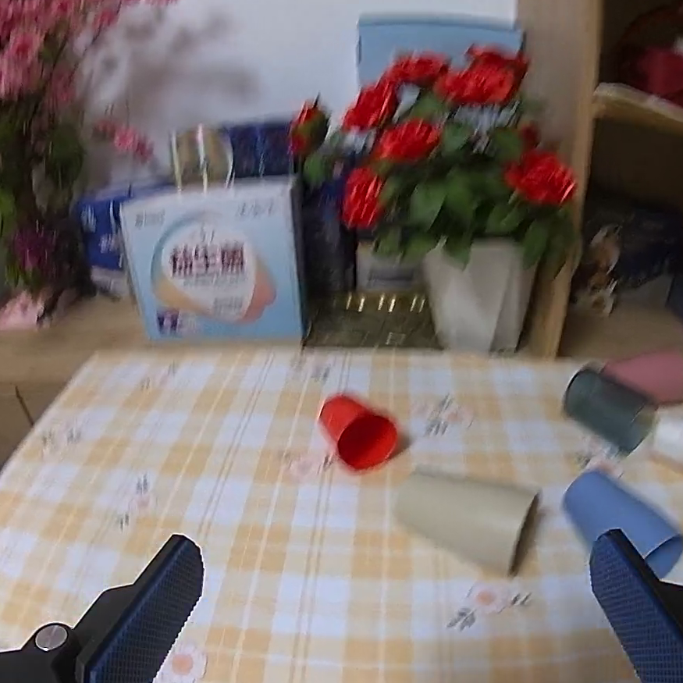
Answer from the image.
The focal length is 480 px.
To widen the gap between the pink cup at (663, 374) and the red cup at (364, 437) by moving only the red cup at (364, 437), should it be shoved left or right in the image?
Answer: left
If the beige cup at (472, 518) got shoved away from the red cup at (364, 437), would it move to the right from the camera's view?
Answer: yes
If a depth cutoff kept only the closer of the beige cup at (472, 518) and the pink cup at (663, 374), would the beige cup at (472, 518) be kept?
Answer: yes
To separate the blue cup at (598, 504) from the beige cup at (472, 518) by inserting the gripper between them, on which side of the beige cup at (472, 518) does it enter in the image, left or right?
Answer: right
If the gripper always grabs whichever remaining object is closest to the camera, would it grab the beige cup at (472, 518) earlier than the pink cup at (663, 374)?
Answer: yes
